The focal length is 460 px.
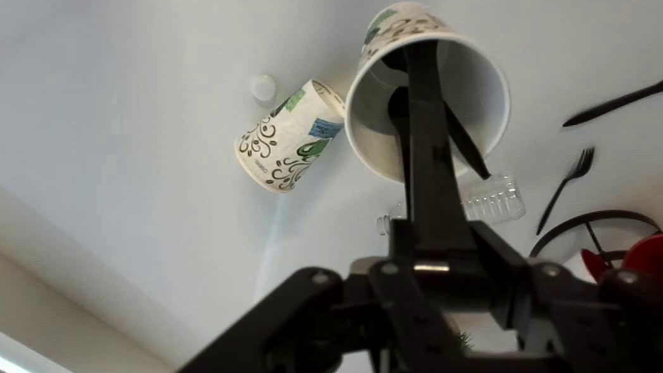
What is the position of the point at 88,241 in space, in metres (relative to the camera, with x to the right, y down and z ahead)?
(-0.378, 0.086, 0.736)

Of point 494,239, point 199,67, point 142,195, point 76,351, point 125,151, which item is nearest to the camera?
point 494,239

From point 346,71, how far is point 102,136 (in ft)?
1.07

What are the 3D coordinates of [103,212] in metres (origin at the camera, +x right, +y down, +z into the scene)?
(-0.334, 0.038, 0.694)

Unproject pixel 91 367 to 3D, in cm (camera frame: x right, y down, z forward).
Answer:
(-41.1, 31.0, 80.4)

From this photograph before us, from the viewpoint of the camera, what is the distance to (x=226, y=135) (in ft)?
1.93

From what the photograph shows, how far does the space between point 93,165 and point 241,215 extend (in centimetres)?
20.5

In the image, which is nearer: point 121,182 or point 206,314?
point 121,182

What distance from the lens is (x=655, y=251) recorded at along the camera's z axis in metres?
0.47

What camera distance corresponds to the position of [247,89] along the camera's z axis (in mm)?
545

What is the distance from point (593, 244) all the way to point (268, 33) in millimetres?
528

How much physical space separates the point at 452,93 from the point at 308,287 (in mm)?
203

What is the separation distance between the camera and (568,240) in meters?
0.65

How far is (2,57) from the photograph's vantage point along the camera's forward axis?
552mm

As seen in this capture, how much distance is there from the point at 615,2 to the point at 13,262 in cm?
91.7

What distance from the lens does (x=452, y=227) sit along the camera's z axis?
0.16m

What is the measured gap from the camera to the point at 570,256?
668mm

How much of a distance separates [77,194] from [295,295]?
66.6cm

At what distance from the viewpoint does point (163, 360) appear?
3.100ft

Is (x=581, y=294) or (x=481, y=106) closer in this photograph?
(x=581, y=294)

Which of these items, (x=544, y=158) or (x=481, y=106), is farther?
(x=544, y=158)

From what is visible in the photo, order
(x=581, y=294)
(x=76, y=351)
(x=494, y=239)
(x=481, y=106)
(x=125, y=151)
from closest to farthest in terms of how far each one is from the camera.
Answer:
(x=581, y=294), (x=494, y=239), (x=481, y=106), (x=125, y=151), (x=76, y=351)

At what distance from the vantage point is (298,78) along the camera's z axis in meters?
0.53
